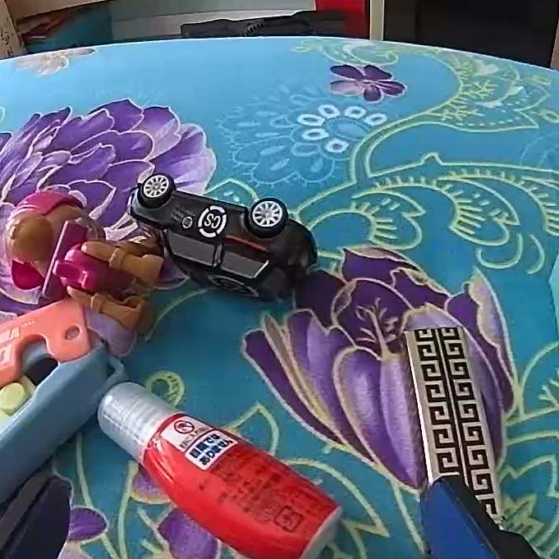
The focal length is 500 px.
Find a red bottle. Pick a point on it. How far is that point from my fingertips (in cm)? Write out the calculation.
Where the fingertips would meet: at (246, 484), depth ≈ 12.9 cm
Red bottle: at (246, 497), depth ≈ 11.8 cm
Ahead = object depth − fingertip depth = 11.8 − 12.9 = -1.1 cm
Right of the fingertips ≈ 0.0 cm
Down from the fingertips ≈ 0.0 cm
Distance = √(ahead² + right² + down²) = √((-1.1)² + 0.0² + 0.0²) = 1.1 cm
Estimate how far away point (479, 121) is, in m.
0.226
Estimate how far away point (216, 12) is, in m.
1.312
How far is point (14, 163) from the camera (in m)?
0.257
